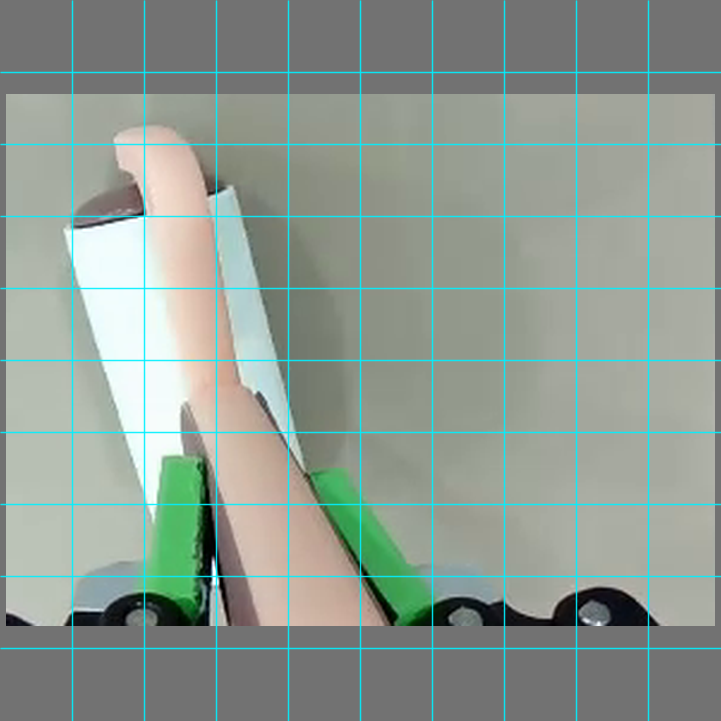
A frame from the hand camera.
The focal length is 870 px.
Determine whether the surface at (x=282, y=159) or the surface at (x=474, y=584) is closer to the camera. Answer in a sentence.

Weighing the surface at (x=282, y=159) against the surface at (x=474, y=584) for camera distance, the nearer is the surface at (x=474, y=584).

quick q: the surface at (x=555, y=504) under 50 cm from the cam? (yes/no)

Yes.

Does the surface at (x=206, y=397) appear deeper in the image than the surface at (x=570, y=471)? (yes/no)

No.

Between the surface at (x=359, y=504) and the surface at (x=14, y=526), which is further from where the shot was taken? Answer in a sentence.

Depth comparison of the surface at (x=14, y=526) and the surface at (x=359, y=504): the farther is the surface at (x=14, y=526).

